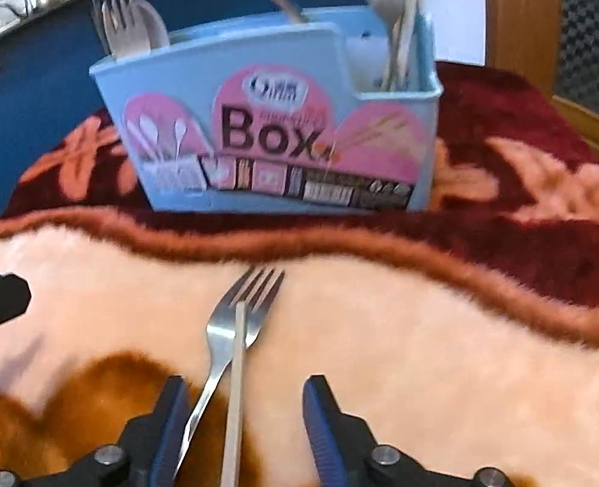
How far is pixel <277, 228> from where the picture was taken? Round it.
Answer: 21 centimeters
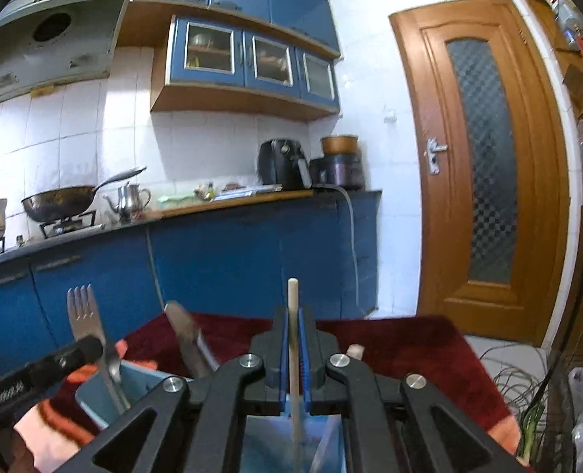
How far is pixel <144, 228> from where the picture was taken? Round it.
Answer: 60 centimeters
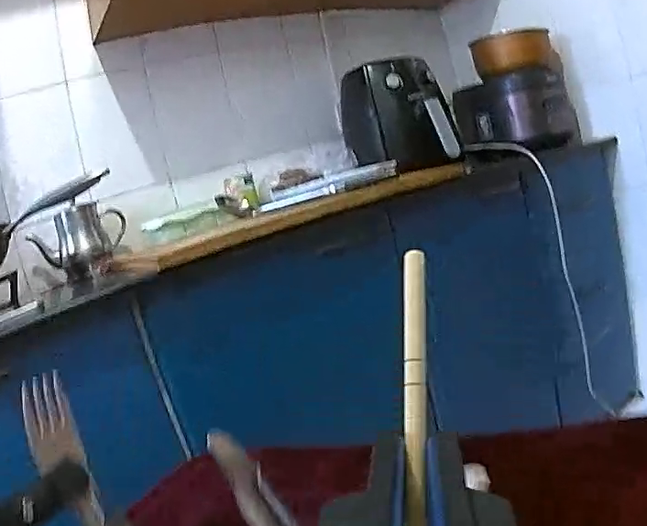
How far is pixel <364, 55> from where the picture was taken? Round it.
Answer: 156 centimeters
